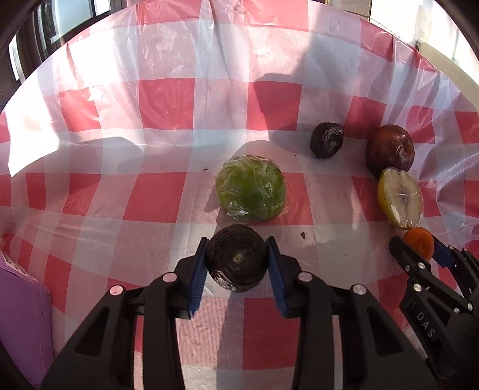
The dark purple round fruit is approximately 3.9 centimeters in width.
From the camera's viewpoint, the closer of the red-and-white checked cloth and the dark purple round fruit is the dark purple round fruit.
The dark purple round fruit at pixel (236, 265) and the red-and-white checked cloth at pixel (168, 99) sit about 13.5 centimeters from each other.
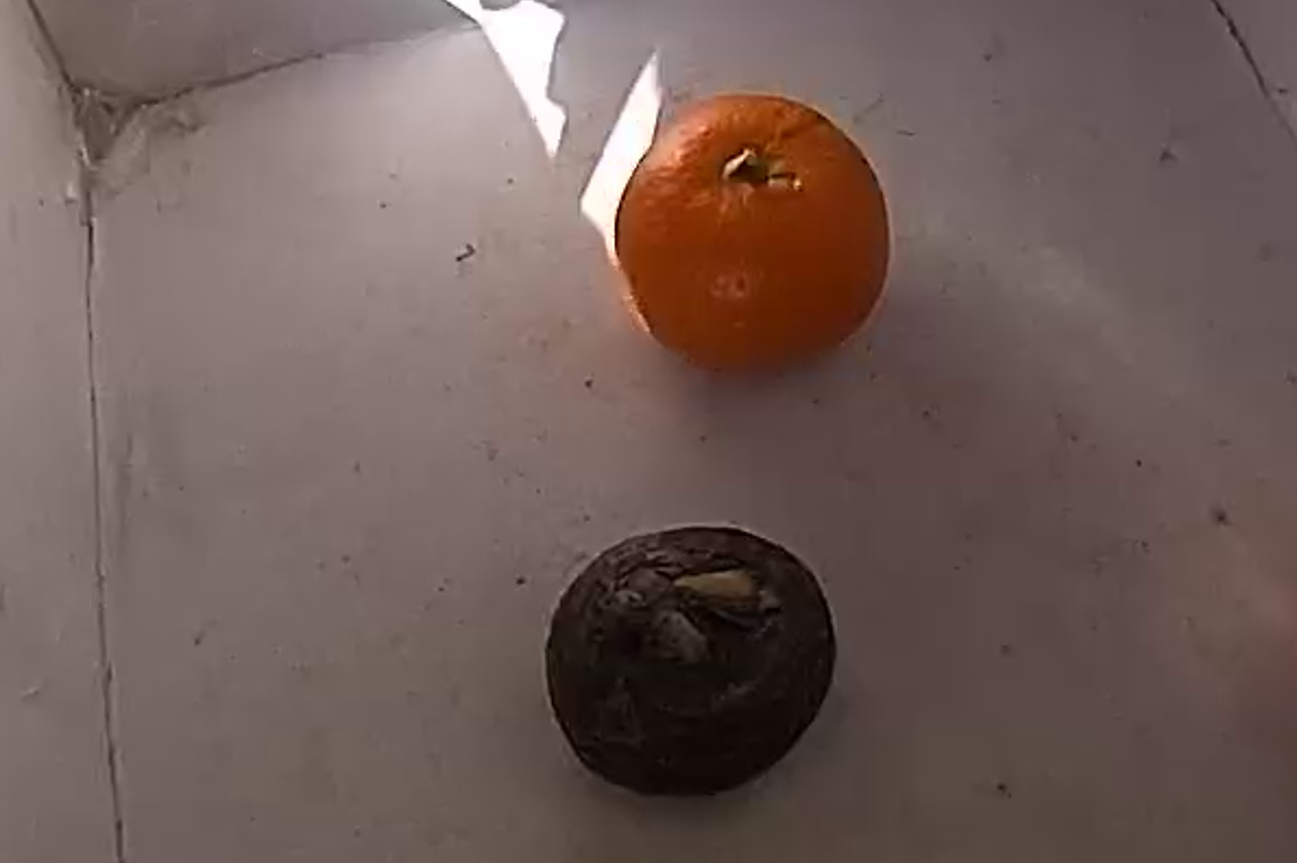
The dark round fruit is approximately 4.1 centimeters in width.
